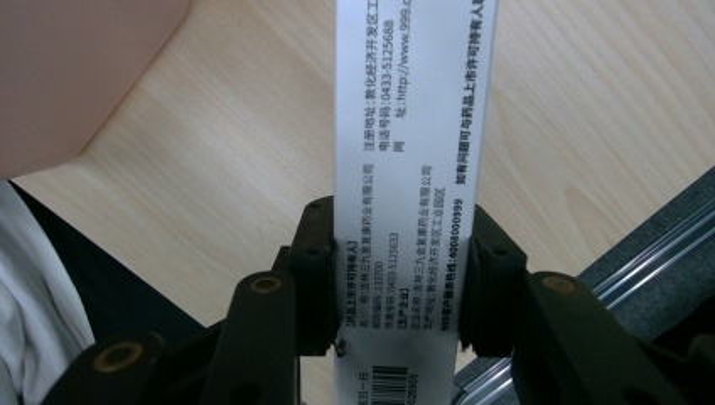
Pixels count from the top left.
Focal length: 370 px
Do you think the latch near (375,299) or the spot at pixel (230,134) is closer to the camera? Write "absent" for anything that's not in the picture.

absent

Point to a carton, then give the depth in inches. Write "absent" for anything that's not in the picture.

(413,169), 3.0 in

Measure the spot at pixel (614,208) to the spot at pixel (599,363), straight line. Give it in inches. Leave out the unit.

9.6

